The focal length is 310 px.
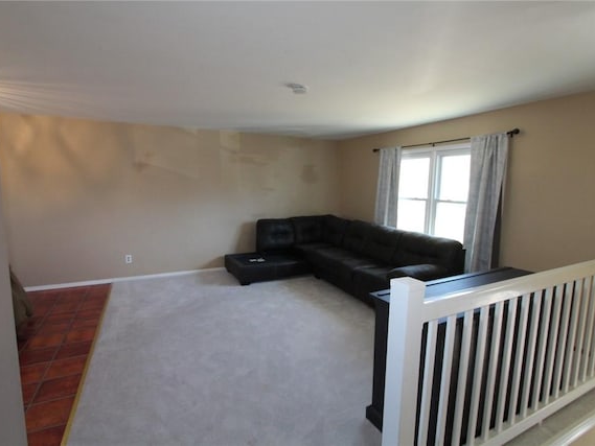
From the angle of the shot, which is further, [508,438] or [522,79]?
[522,79]

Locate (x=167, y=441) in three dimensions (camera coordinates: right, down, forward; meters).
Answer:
(-0.74, 1.25, 1.75)

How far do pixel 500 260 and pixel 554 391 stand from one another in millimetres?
1642

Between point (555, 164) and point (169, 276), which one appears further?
point (169, 276)

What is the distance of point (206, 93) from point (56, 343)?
2.61 m

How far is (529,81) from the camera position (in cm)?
237

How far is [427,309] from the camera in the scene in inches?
48.1

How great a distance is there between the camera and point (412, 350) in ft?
3.95

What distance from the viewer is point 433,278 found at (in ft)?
10.5

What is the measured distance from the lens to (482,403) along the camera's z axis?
70.4 inches

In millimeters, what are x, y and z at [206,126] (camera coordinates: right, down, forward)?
(-1349, -1419, 4527)

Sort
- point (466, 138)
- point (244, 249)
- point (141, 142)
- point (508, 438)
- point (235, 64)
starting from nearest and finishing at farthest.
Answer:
1. point (508, 438)
2. point (235, 64)
3. point (466, 138)
4. point (141, 142)
5. point (244, 249)

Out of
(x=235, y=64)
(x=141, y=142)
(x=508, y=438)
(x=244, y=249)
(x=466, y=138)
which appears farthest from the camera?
(x=244, y=249)

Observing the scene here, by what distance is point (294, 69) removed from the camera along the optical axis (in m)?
2.15

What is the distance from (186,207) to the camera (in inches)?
187

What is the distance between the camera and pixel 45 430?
1787mm

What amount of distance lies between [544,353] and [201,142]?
457cm

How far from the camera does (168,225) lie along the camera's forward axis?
15.2ft

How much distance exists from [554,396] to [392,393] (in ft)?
4.58

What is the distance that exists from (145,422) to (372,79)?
2807 mm

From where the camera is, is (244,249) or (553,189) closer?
(553,189)

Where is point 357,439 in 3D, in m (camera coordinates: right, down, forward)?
(0.34, 1.25, 1.78)

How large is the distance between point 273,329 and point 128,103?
8.95 ft
